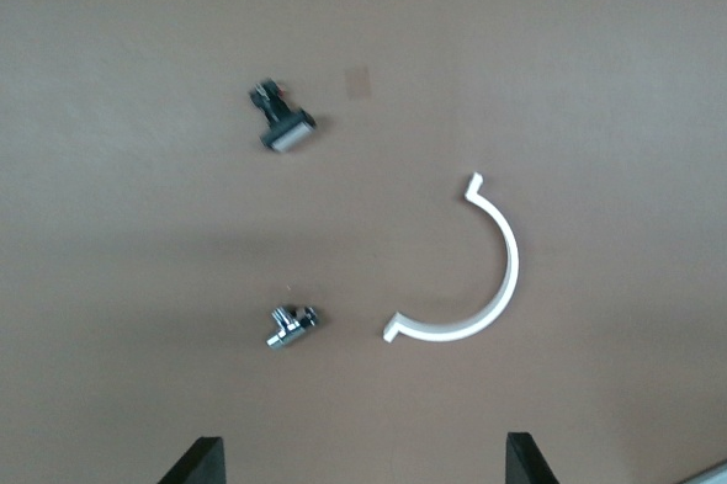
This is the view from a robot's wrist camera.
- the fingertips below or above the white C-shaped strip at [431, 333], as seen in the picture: below
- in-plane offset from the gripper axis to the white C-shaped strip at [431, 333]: 0.05 m to the right; 0.04 m down
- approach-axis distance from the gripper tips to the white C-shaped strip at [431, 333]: 0.35 m
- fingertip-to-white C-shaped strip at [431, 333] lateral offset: 0.05 m to the right
